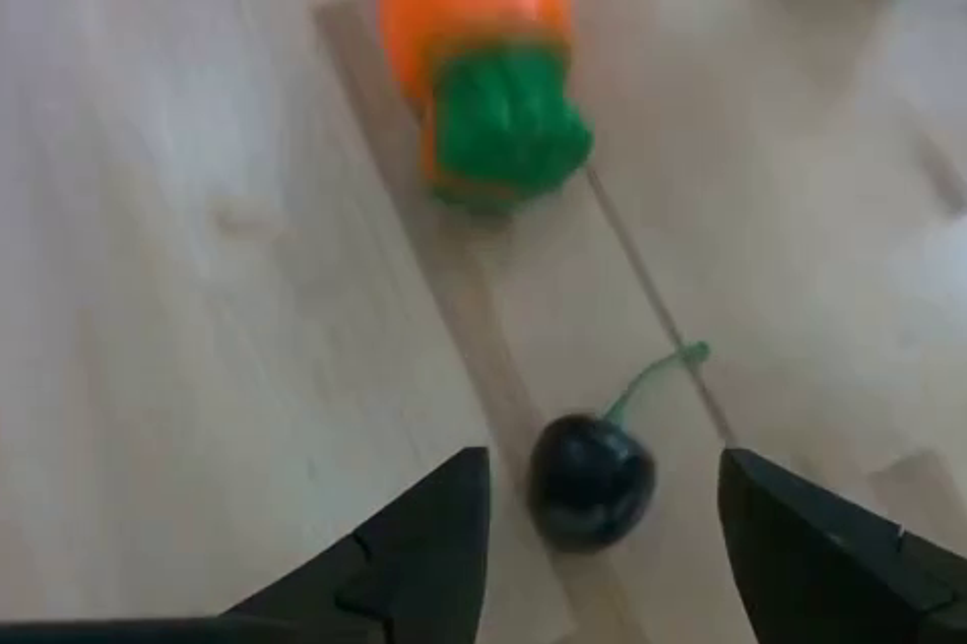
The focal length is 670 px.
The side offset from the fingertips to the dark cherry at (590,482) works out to 5 millimetres to the left.
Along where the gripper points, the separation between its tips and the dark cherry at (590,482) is 6 millimetres.
